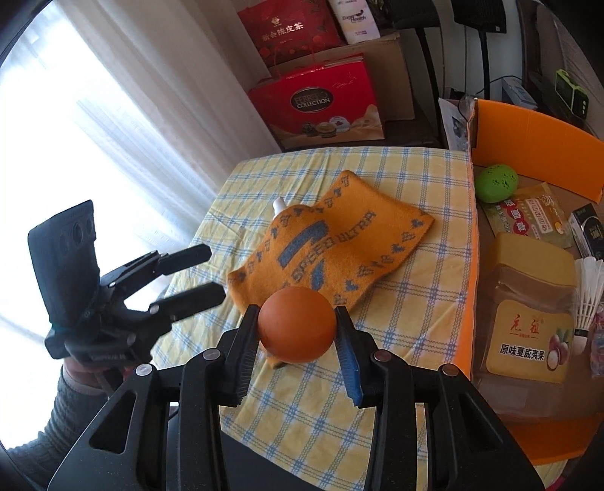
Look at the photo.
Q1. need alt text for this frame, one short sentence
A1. Black gripper jaws around an orange ball above a table with a checked cloth and an orange towel.

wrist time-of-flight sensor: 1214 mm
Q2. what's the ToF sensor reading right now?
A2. 1214 mm

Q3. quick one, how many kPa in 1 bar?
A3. 100 kPa

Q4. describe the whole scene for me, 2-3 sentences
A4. A table with a yellow and blue checked cloth sits beside a bright curtained window, with an orange towel lying on it and an orange ball between the black gripper jaws in front. A second black gripper device held by a hand comes in from the left. On the right is an orange-sided box with a jar, packets and cotton swabs in it, and red boxes are stacked behind the table.

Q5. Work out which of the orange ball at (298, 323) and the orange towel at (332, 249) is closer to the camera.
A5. The orange ball

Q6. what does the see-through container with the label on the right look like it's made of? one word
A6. Plastic

